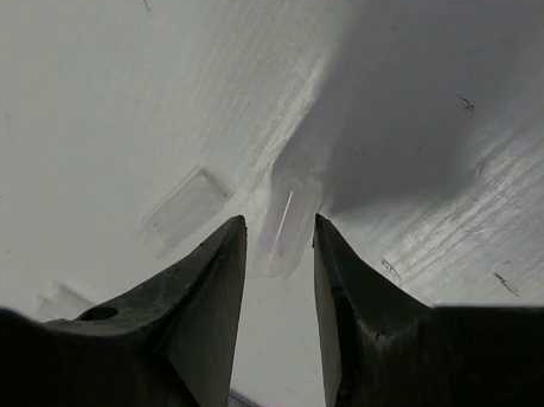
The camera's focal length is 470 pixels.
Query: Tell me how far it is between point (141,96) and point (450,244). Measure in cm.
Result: around 11.1 cm
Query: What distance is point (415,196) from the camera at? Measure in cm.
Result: around 13.9 cm
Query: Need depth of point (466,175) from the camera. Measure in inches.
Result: around 5.1 in
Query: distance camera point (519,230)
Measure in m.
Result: around 0.133 m
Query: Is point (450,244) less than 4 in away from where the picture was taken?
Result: no
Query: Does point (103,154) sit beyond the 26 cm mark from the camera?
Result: no
